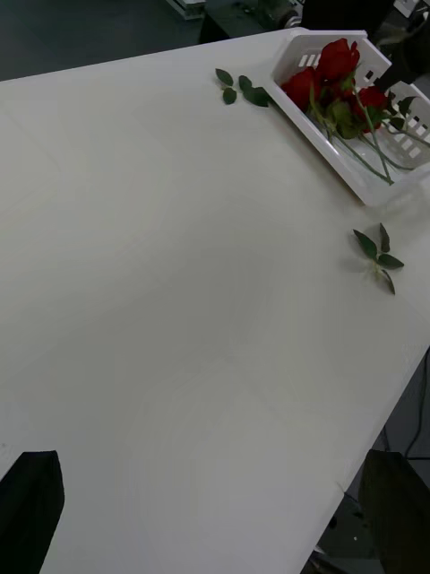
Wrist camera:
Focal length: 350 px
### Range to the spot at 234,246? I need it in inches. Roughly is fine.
20 in

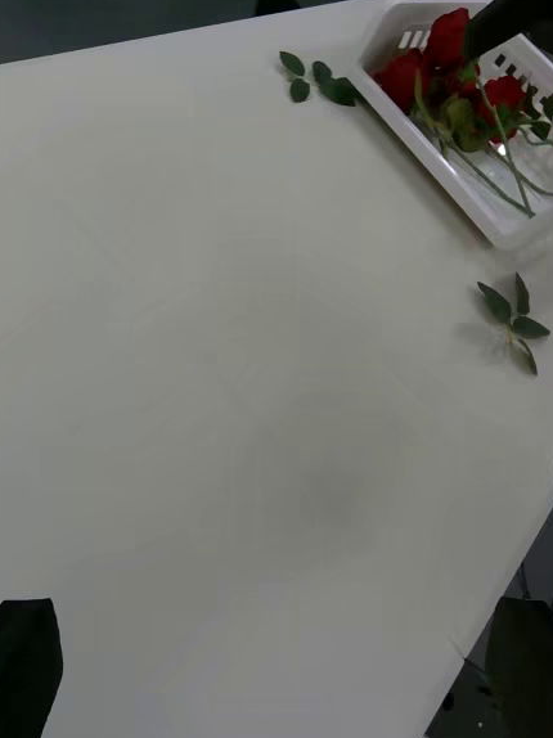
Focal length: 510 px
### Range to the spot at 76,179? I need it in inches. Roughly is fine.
20 in

